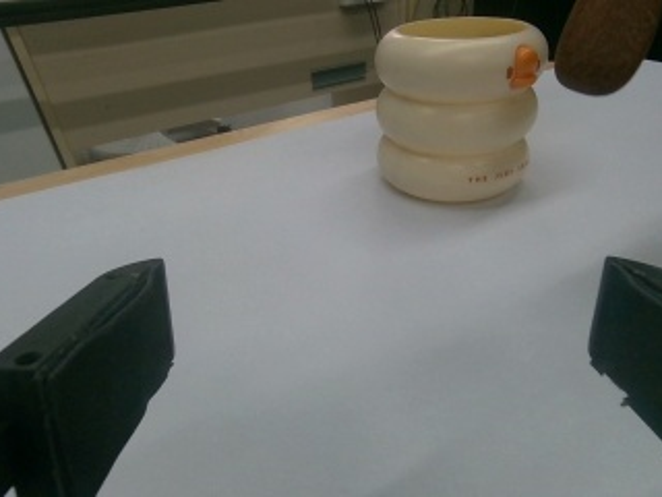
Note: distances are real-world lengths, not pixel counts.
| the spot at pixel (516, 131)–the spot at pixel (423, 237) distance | 8.5 cm |
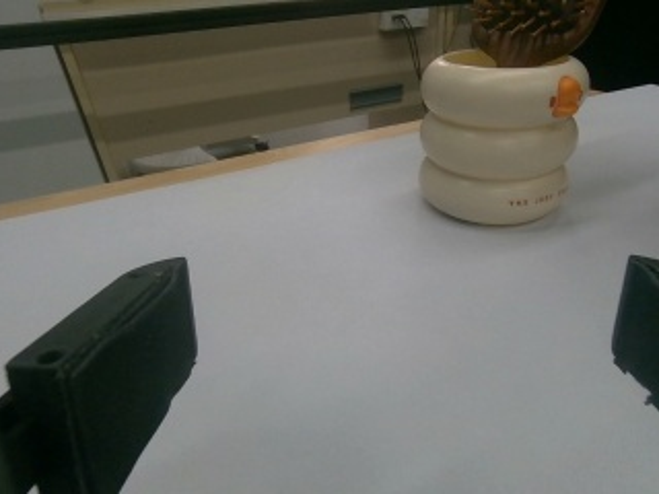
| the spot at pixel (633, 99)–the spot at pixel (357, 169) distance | 38.3 cm |
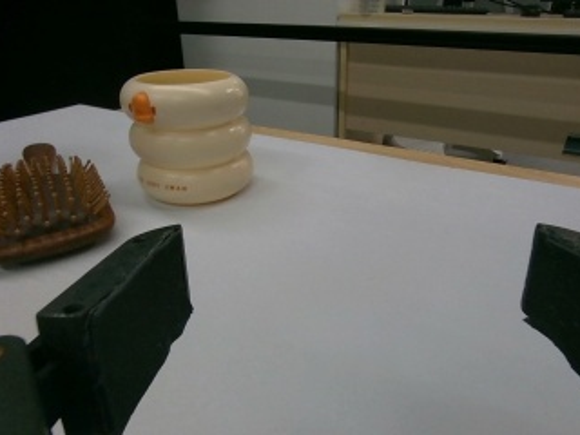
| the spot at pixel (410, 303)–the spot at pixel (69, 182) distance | 25.8 cm |
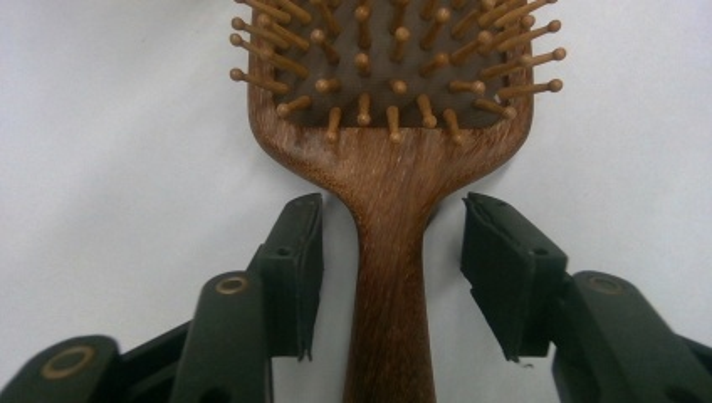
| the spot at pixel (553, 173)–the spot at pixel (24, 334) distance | 16.7 cm |
